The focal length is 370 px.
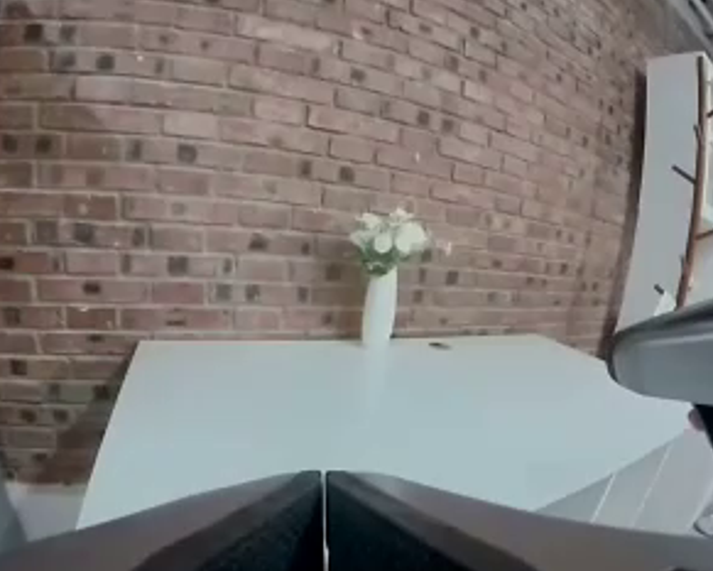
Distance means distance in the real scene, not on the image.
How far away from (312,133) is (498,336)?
0.835 metres

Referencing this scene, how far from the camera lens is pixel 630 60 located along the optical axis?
1.302 m

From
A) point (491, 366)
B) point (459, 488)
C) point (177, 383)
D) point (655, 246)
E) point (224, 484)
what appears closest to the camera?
point (224, 484)

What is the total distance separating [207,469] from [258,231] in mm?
530

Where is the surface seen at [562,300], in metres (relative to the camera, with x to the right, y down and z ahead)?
(0.783, 0.054, 1.319)

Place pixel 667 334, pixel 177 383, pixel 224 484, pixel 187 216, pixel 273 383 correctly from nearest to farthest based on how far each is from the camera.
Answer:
pixel 667 334
pixel 224 484
pixel 177 383
pixel 273 383
pixel 187 216

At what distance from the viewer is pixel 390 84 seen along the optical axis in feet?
2.795

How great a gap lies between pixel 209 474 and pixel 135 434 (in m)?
0.128

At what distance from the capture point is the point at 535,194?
1.143 m

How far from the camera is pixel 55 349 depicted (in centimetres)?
63.9

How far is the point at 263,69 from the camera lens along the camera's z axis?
71.7 cm

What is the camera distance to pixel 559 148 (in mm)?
1160

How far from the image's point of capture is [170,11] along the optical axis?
605 mm

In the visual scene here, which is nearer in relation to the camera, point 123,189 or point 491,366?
point 123,189

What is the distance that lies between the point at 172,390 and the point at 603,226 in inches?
63.01

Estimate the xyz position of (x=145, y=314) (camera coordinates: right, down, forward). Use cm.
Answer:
(-45.0, 6.3, 71.5)

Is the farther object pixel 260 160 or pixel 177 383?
pixel 260 160

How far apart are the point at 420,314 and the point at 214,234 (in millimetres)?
590

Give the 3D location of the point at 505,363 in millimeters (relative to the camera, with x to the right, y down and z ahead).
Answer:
(383, 199, 904)

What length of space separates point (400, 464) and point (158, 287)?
23.35 inches

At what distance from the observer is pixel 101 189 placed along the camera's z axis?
62.9 cm

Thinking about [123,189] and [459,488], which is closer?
[459,488]

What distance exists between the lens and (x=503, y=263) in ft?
3.722
